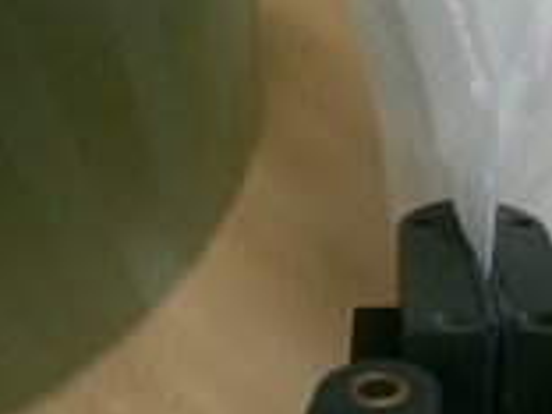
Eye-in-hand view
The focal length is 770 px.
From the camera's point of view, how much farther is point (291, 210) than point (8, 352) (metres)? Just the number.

0.034

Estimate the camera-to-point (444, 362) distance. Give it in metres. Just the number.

0.077

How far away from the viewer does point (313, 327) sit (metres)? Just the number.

0.149

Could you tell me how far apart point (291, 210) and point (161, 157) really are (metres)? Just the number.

0.042

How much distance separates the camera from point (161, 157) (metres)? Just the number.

0.132

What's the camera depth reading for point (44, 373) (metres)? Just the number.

0.143

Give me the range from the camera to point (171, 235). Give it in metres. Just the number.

0.147

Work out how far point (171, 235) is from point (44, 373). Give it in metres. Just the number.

0.032

